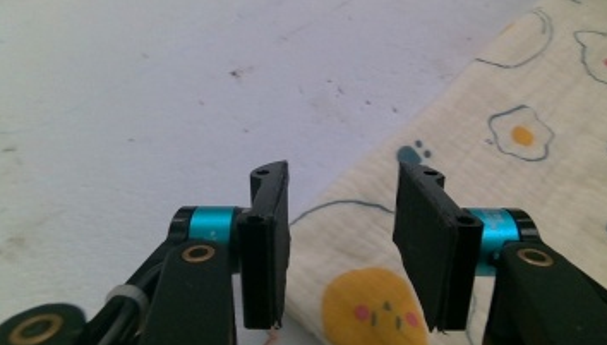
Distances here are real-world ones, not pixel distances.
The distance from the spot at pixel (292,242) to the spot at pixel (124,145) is 102 mm.
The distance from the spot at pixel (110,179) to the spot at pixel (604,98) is 248 mm.
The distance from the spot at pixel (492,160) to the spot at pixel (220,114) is 132 mm.
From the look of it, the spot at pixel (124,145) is 177 mm from the camera.
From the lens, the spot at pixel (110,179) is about 165 mm away.
